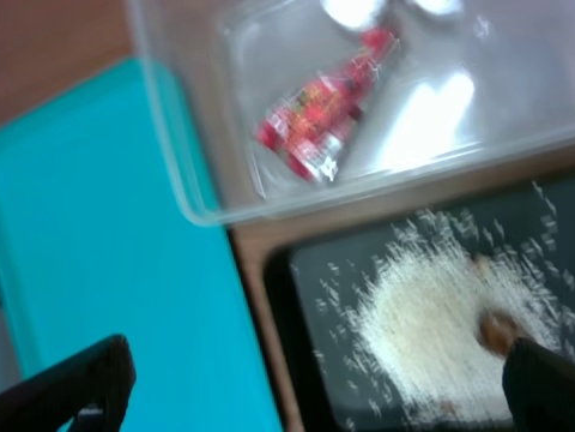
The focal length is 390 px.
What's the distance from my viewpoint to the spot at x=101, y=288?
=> It's 43.2 centimetres away.
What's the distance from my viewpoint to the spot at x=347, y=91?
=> It's 28.5 centimetres away.
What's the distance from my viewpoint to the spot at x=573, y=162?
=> It's 25.9 centimetres away.
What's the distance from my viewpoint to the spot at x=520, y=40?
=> It's 26.3 centimetres away.
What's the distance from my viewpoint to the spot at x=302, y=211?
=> It's 34.0 centimetres away.
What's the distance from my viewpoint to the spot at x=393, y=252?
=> It's 31.1 centimetres away.
